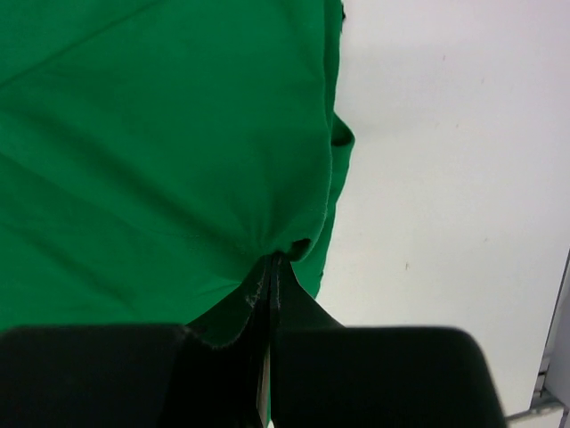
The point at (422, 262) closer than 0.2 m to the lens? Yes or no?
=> no
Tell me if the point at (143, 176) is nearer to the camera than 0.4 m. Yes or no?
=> yes
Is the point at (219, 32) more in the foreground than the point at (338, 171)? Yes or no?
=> yes
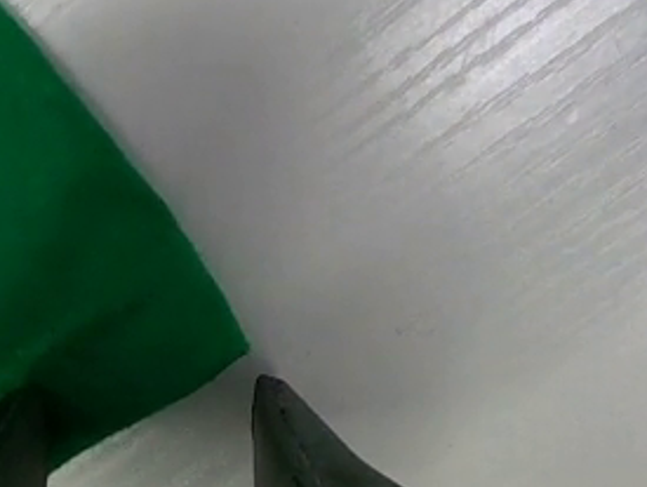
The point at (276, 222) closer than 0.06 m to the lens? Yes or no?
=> no
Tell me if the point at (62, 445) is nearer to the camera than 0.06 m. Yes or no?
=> no
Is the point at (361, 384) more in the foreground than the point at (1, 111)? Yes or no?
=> no
